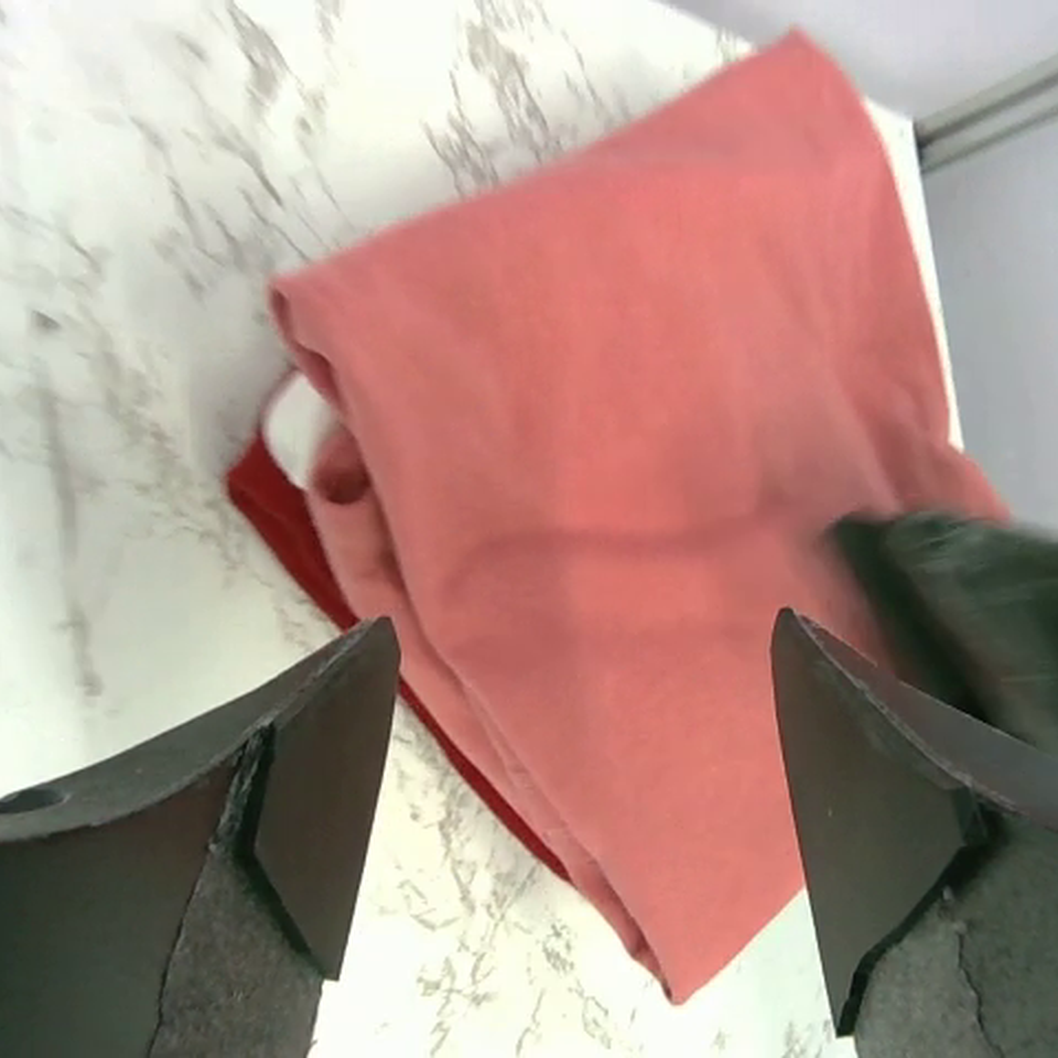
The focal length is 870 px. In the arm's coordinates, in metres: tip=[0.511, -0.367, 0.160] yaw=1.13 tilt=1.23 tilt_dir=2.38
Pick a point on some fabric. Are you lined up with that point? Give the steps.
Fabric: pixel (618, 375)
Where the gripper would land if lowered straight down: (268, 676)
Gap right in the image ≈ 0.069 m
Gap up in the image ≈ 0.087 m
Image right, in the arm's axes = (cos(yaw), sin(yaw)) = (cos(1.13), sin(1.13)) = (0.427, 0.904)
Image up, in the arm's axes = (-sin(yaw), cos(yaw)) = (-0.904, 0.427)
Move = gap right × image right + gap up × image up = 0.069 × (0.427, 0.904) + 0.087 × (-0.904, 0.427) = (-0.049, 0.100) m
New position = tip + move = (0.511, -0.367) + (-0.049, 0.100) = (0.462, -0.267) m
Distance to move = √((-0.049)² + 0.100²) = 0.111 m
Lined up (within 0.02 m)? 0.111 ≥ 0.02, so no
